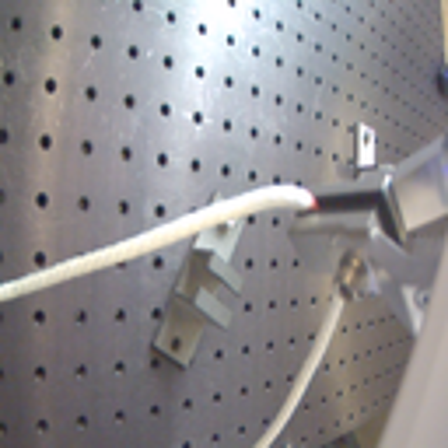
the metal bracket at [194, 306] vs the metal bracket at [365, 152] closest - The metal bracket at [194, 306]
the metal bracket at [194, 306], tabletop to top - 28 mm
